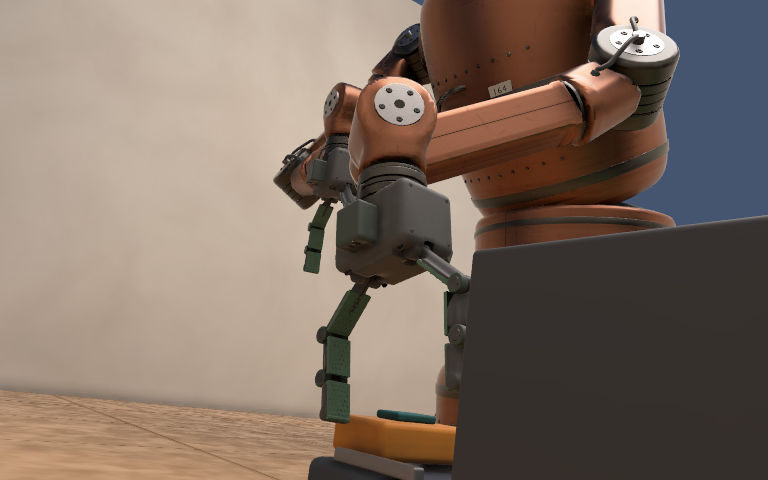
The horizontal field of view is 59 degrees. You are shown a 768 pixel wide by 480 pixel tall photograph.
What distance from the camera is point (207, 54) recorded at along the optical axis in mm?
2107

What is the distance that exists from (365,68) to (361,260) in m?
2.005

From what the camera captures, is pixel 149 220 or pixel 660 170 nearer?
pixel 660 170

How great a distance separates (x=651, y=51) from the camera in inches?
30.86

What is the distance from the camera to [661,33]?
817 mm

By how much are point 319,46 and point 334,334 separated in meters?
1.912

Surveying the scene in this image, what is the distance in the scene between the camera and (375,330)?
7.838 ft

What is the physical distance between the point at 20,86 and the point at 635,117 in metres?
1.599

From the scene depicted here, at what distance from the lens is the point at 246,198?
84.19 inches

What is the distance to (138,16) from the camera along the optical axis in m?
1.987

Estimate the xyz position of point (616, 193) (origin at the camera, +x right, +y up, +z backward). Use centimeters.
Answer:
(40.5, 8.1, -118.4)

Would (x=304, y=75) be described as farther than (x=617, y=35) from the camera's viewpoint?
Yes

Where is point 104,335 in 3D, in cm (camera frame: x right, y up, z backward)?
(-75.7, -25.9, -184.3)

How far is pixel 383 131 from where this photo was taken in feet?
1.974

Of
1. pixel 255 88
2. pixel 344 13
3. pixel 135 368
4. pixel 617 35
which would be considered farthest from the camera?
pixel 344 13

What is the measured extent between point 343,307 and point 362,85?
1956 millimetres

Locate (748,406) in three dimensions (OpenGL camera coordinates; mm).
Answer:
(101, -46, -189)

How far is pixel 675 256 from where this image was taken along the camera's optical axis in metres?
0.217

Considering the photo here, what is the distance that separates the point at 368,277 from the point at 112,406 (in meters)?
1.235

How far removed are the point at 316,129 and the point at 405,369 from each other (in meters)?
0.907

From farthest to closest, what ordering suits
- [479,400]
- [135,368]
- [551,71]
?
[135,368] → [551,71] → [479,400]

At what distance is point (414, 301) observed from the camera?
250.9 centimetres

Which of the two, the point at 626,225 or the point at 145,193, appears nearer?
the point at 626,225
